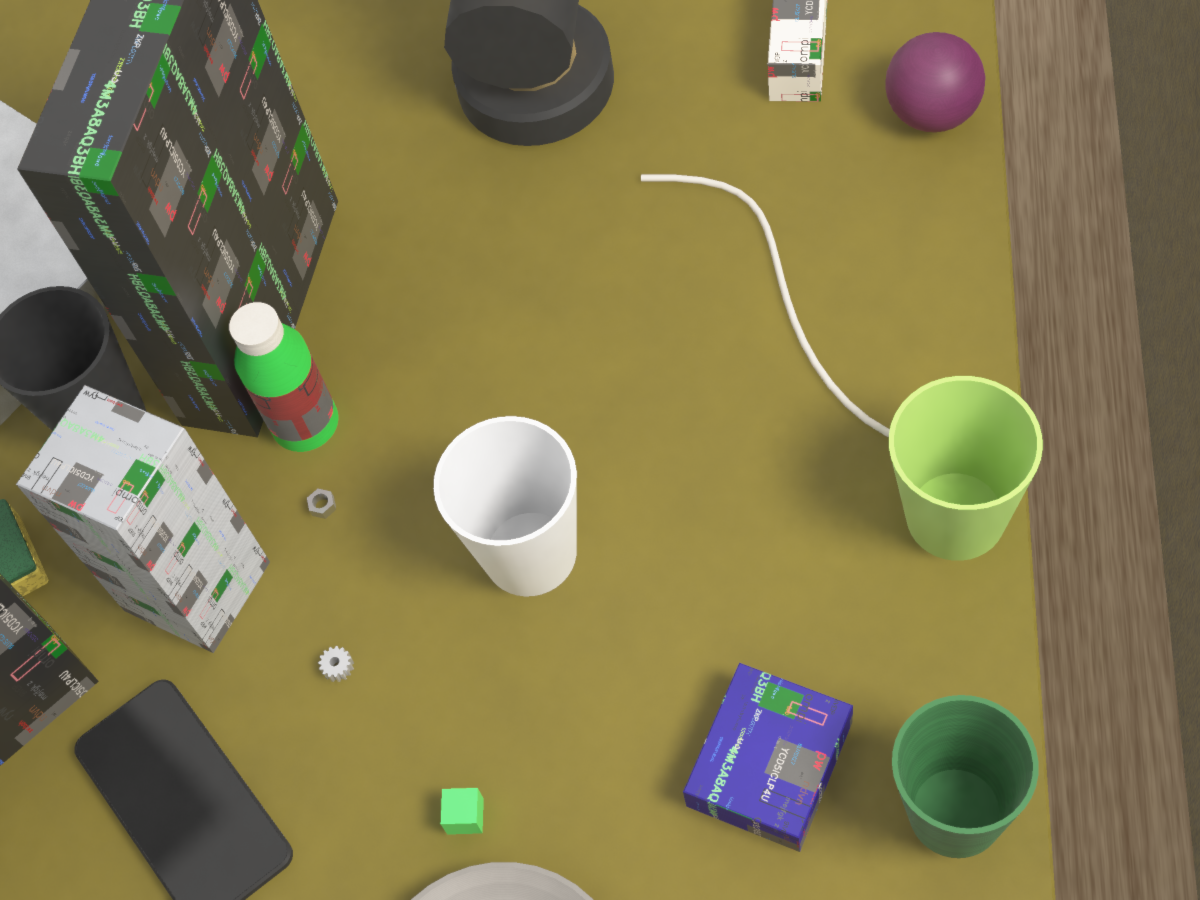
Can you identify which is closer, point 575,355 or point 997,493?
point 997,493

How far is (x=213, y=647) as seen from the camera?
118.2 centimetres

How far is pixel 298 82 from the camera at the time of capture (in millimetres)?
1391

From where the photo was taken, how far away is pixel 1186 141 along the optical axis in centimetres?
186.4

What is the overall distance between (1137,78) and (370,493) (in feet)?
4.172

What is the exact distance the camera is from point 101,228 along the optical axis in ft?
3.438

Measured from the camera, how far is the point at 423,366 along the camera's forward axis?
49.84 inches

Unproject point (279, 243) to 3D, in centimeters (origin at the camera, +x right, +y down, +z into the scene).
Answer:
(-20.9, -13.5, 124.1)

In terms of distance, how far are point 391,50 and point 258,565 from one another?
1.381 feet

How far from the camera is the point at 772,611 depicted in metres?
1.157

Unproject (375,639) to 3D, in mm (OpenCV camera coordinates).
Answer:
(-139, 117, 1178)

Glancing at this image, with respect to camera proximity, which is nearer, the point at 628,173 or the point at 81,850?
the point at 81,850

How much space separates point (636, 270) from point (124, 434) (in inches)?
15.17

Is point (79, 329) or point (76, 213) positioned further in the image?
point (79, 329)

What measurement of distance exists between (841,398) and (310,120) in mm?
446

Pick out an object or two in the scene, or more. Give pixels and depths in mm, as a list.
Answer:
- box (146, 517): 1050 mm
- cup (60, 352): 1240 mm

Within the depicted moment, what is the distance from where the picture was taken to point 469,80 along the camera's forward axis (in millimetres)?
1329

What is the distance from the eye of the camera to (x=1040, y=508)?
2.069 meters
